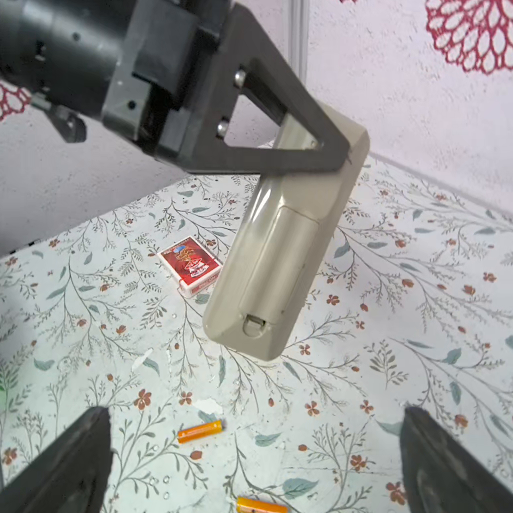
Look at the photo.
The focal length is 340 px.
How should I move, left or right, to get my gripper in line with the batteries near (201, 431)? Reply in plain English. Relative to the gripper, the batteries near (201, 431) is on the left.
in my own camera frame should I move up or down so I'm pointing straight at the batteries near (201, 431)
Reply in plain English. In my own camera frame, to point at the batteries near (201, 431) I have to go down.
Identify whether the remote control near (273, 264) is left or right of the gripper in the image. Reply in plain English. The side of the gripper that the remote control near (273, 264) is on is the right.
Tell me the distance from the viewpoint to the remote control near (273, 264). Reply in plain English. The camera is separated from the remote control near (273, 264) by 17.3 centimeters.
